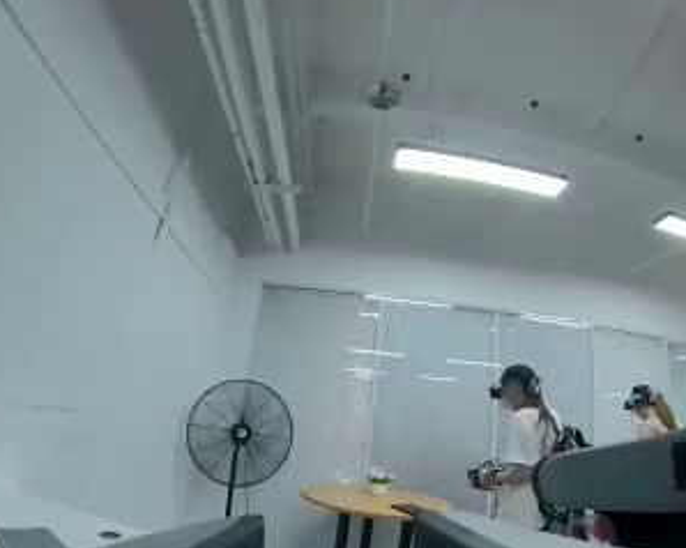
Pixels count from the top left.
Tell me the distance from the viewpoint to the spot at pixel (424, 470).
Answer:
2.50 metres
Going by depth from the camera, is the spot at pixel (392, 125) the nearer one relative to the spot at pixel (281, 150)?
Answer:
no
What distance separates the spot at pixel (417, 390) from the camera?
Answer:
2.79 metres
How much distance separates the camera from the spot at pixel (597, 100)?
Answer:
2.39 metres
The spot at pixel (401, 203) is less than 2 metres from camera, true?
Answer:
no
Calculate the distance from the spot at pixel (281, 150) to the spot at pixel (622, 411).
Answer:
3.78 metres
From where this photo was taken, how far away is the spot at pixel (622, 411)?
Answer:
2.74 metres
